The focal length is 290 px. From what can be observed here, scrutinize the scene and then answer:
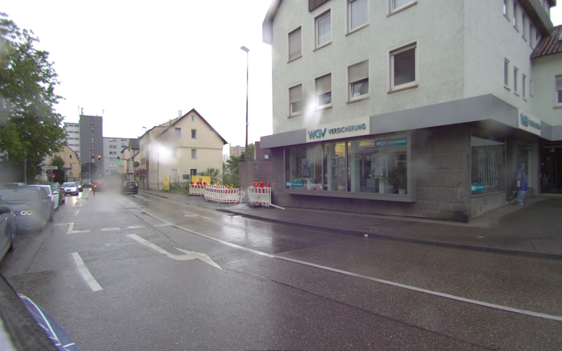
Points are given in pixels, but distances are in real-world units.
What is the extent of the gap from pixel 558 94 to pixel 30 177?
146ft

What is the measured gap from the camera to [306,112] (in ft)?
46.3

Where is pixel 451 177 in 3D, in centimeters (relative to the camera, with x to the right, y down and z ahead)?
(543, 8, 906)

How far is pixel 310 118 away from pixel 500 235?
344 inches

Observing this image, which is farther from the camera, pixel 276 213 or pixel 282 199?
pixel 282 199

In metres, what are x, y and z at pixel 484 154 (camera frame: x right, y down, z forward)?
(9.27, -0.87, 13.01)

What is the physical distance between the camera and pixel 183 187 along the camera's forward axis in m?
36.0

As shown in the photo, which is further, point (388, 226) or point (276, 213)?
point (276, 213)

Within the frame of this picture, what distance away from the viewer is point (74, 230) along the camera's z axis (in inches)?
372

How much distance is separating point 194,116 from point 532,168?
39.0 metres

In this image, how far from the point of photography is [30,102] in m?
25.8

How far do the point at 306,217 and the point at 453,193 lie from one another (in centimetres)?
518

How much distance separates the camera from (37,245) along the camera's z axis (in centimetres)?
718

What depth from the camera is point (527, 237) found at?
6.83m

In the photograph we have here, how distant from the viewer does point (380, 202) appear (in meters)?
10.9

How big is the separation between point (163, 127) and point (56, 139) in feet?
73.3

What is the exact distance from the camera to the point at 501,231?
7.52 metres

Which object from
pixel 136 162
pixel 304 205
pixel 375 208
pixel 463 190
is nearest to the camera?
pixel 463 190

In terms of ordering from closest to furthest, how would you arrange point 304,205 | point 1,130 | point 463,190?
1. point 463,190
2. point 304,205
3. point 1,130

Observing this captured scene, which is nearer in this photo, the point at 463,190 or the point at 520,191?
the point at 463,190

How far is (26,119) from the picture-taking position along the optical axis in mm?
23874

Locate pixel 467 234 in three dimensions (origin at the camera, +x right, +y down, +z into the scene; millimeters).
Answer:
(4859, 1478, 7458)

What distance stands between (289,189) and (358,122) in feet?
16.3
